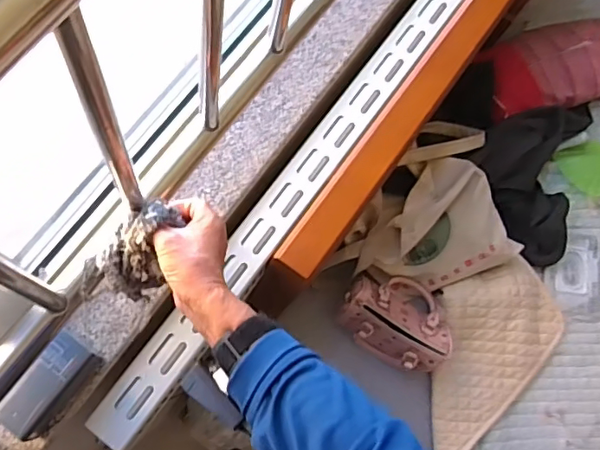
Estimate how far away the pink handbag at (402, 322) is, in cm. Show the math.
Opposite edges: (349, 288), (449, 354)
Actual size ~ 21.7 cm
Size in the image = sqrt((449 - 349)**2 + (354 - 288)**2) = 120 px
Focal length ~ 540 px
Depth = focal length * actual size / size in the image = 540 * 21.7 / 120 = 97.7 cm
